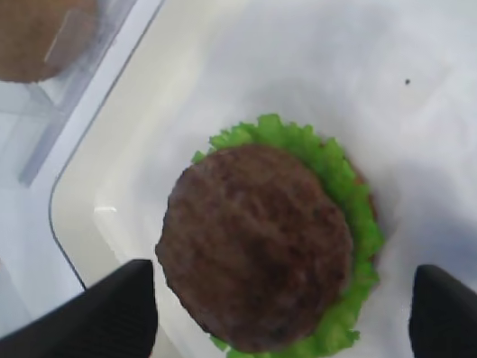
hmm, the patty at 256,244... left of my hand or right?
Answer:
left
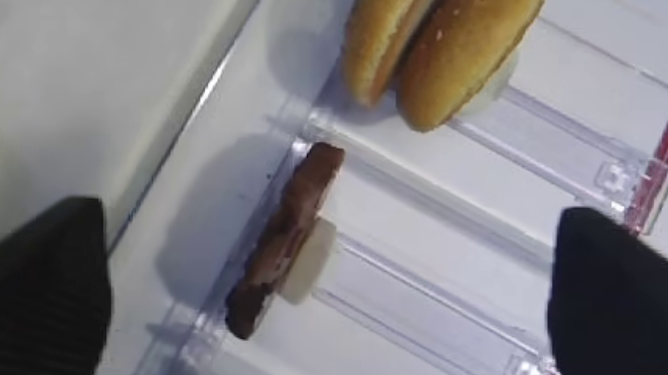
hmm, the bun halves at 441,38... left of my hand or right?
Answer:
right
